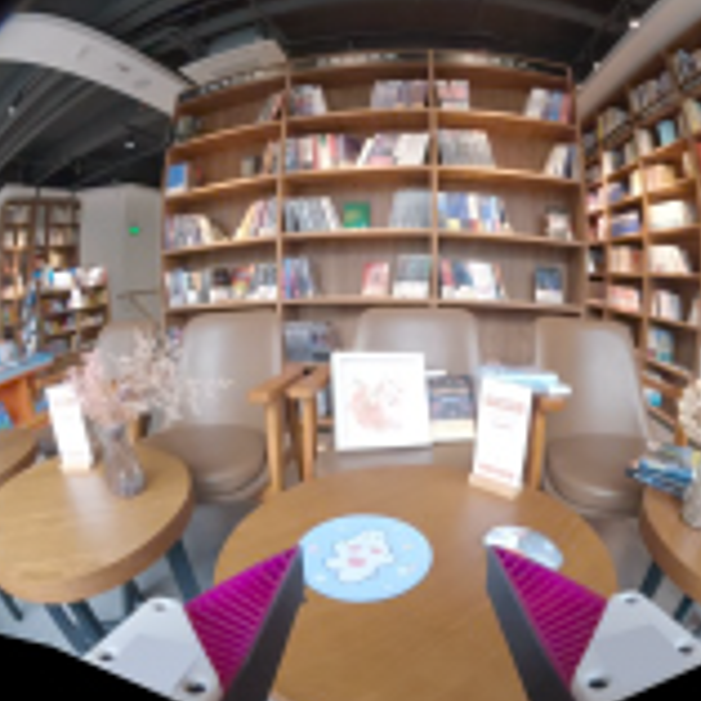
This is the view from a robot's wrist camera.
Question: How far is the round wooden table at (413, 511) located from point (180, 118), in metres? Roughly is fine. Just the number.
Answer: 2.6

Question: How far is the round wooden table at (413, 511) from where the picture was taken, in metres? Roughly is fine. Just the number.
Answer: 0.6

Question: Give me the depth of point (180, 118). Report lengths in metres. Roughly is fine. Just the number.
Answer: 2.0

Question: depth from camera for point (140, 198)
Report lengths in metres. Roughly is fine. Just the number.
Answer: 5.3

Question: For point (413, 212) and point (198, 645), whose distance to the camera is larger?
Answer: point (413, 212)

